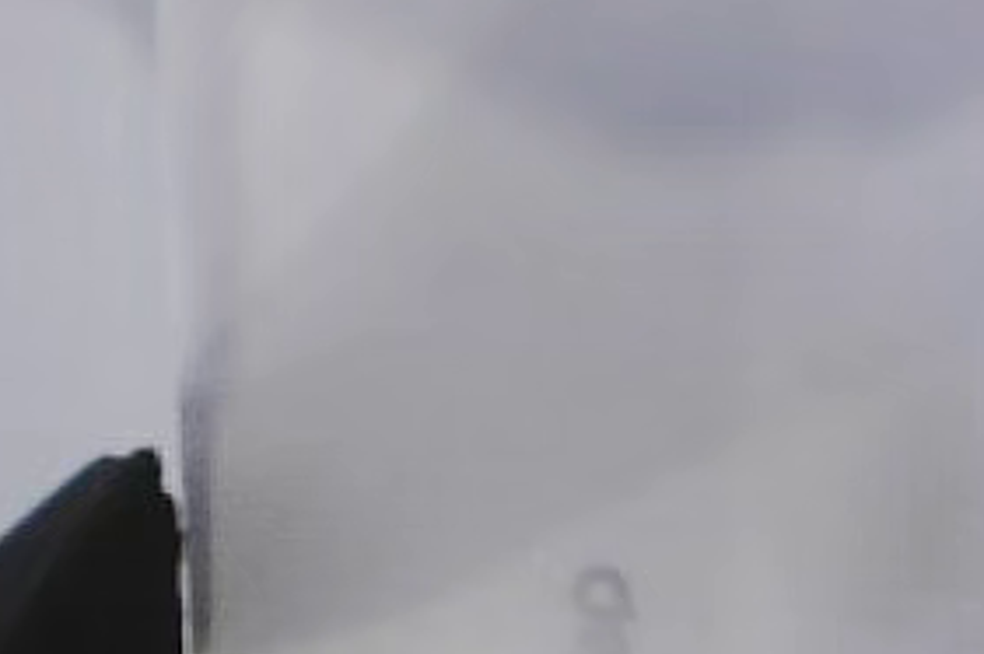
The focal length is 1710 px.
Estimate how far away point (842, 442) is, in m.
0.134
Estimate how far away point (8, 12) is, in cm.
15.1
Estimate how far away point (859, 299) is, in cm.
13.2
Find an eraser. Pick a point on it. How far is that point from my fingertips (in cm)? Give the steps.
Where the fingertips would meet: at (611, 557), depth ≈ 12.1 cm
Eraser: at (586, 232), depth ≈ 12.9 cm
Ahead = object depth − fingertip depth = 12.9 − 12.1 = 0.8 cm
Right of the fingertips ≈ -0.2 cm
Down from the fingertips ≈ -2.3 cm
Total distance = √(ahead² + right² + down²) = √(0.8² + (-0.2)² + (-2.3)²) = 2.4 cm
